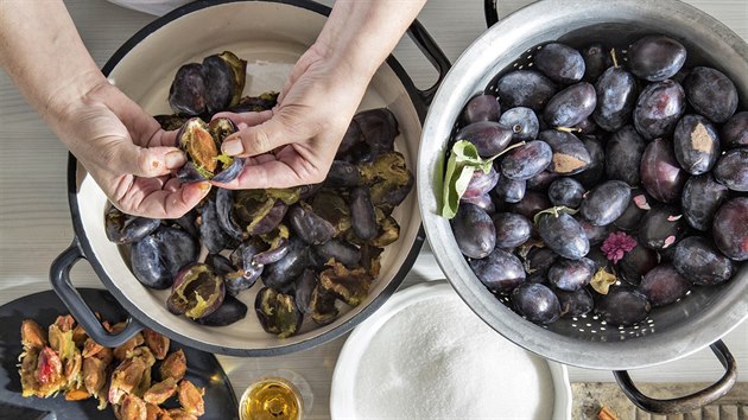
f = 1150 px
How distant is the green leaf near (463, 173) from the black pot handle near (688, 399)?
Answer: 246mm
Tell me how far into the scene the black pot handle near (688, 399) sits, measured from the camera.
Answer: 884mm
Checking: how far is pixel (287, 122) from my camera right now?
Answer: 877mm
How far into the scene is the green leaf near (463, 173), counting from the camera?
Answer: 859mm
